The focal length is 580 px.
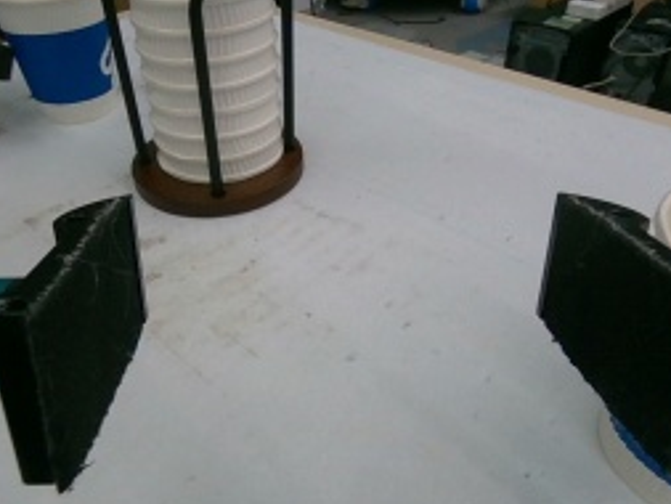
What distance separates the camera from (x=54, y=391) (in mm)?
71

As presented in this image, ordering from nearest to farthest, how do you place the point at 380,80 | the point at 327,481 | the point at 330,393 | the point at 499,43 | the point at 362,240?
the point at 327,481 → the point at 330,393 → the point at 362,240 → the point at 380,80 → the point at 499,43

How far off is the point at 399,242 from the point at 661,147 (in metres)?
0.209

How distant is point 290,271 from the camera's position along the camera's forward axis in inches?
11.30

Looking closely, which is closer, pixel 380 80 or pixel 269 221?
pixel 269 221

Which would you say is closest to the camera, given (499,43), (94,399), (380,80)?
(94,399)

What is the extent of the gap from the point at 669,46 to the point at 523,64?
36.1cm

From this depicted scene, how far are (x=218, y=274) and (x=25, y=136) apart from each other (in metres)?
0.228

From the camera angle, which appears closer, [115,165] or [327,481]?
[327,481]

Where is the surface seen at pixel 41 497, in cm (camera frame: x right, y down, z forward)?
(-10.2, 8.5, 19.1)

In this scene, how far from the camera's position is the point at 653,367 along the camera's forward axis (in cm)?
8.2

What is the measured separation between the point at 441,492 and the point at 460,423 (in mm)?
30

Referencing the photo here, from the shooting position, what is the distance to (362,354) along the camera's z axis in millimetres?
246

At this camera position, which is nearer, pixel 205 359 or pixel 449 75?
pixel 205 359

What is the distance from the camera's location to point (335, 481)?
0.652 feet

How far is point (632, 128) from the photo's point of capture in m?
0.416

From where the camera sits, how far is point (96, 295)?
0.084m

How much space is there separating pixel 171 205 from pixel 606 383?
0.889 ft

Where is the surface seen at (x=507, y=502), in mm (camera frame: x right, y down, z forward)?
(57, 84, 195)

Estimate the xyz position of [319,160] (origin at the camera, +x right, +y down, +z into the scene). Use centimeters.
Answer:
(-1.1, -5.9, 37.6)

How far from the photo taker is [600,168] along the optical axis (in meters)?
0.371

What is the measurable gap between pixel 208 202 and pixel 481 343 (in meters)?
0.163

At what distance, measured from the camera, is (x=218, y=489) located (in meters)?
0.195
